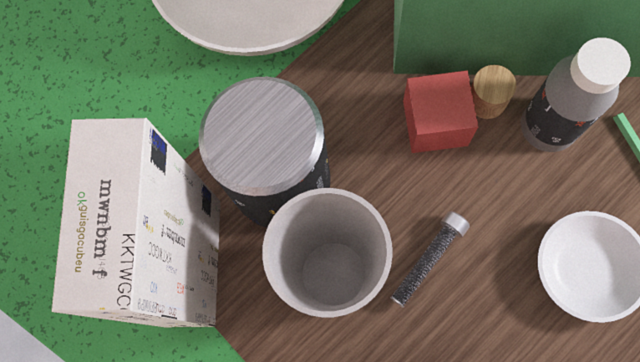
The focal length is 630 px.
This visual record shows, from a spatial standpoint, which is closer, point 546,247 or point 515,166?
point 546,247

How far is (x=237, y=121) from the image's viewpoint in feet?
1.216

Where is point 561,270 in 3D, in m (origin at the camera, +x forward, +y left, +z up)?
(0.442, -0.169, -0.062)

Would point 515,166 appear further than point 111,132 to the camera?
Yes

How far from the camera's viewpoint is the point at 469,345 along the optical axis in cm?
43.6

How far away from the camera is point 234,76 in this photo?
0.500m

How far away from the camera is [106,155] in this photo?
301mm

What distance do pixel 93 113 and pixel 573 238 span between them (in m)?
0.372

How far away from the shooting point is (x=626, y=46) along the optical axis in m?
0.435

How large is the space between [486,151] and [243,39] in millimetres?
206

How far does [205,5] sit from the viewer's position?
51.0 cm

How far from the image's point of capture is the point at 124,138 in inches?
11.92

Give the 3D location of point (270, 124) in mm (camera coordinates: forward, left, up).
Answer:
(369, 29, 33)

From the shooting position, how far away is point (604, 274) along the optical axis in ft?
1.443

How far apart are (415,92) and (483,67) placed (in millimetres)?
69

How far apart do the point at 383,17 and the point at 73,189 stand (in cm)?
29.8

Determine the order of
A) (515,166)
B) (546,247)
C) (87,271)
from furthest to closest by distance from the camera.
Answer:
(515,166)
(546,247)
(87,271)
